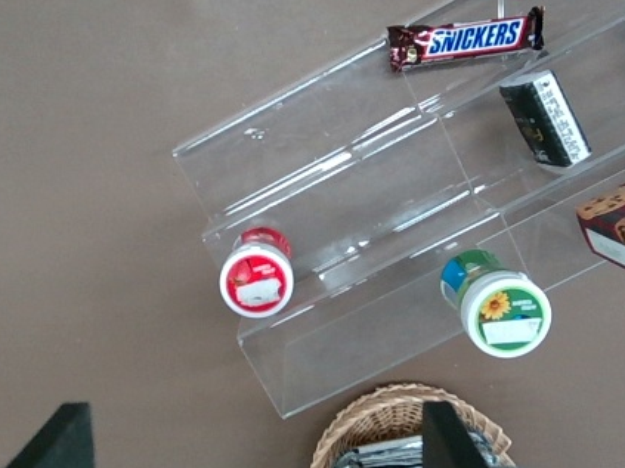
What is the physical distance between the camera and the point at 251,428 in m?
0.636

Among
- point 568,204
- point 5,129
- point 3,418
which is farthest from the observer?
point 3,418

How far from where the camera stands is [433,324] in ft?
1.718

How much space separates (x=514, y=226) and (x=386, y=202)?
13.0cm

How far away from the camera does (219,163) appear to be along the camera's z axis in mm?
574

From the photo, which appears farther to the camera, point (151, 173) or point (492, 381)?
point (492, 381)

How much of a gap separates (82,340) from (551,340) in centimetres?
48.9

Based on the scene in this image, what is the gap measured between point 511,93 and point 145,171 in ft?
1.135

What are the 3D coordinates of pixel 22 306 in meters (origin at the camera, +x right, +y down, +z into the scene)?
(-0.297, 0.074, 0.602)

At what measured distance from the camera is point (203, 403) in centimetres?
62.8

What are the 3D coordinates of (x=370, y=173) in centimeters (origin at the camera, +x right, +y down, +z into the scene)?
(5.7, -6.0, 58.2)

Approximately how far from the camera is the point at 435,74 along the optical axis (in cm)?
55.9

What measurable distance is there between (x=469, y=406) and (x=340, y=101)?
0.337m

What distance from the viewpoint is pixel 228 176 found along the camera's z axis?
57.9 cm

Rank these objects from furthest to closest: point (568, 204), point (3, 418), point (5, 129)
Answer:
point (3, 418)
point (5, 129)
point (568, 204)

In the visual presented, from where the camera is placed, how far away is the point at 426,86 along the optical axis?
22.09 inches

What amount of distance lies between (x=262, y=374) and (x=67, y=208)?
0.842 feet

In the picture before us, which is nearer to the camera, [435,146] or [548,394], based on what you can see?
[435,146]

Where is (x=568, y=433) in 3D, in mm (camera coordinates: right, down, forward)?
(273, 213, 647)

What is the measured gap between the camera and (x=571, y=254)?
49.9 centimetres

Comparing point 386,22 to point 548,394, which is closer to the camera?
point 386,22

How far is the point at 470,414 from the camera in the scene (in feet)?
1.980

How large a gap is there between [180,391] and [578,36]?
53.2 centimetres
